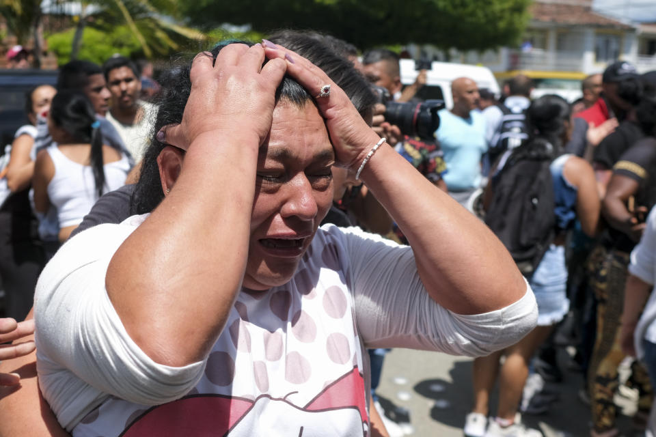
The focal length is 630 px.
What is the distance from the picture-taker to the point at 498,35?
26.9 metres

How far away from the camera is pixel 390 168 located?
4.42 feet

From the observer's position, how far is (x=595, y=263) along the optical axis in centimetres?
400

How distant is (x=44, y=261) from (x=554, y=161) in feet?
10.5

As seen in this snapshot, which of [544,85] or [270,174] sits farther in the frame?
[544,85]

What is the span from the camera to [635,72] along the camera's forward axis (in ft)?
16.5

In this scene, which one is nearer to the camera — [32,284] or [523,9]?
[32,284]

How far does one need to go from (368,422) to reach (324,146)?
0.63m

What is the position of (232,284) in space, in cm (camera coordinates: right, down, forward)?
(-15, 10, 100)

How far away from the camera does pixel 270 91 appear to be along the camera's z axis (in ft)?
3.74

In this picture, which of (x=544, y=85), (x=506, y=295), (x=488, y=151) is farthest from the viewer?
(x=544, y=85)

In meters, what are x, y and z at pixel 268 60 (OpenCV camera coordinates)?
(-0.12, -0.31, 1.24)

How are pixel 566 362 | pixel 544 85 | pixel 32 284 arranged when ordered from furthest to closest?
pixel 544 85, pixel 566 362, pixel 32 284

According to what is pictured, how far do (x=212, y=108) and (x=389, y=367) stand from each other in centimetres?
414

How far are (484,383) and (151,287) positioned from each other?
11.1 ft

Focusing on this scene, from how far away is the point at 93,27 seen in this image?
1648 cm

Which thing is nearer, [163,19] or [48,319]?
[48,319]

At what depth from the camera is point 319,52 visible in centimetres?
167

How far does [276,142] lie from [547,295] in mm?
3011

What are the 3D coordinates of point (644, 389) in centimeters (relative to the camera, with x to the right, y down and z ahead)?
(205, 111, 407)

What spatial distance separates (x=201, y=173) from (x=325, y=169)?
0.36 meters

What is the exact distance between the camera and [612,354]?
3799 mm

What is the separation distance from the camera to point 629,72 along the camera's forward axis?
4.91m
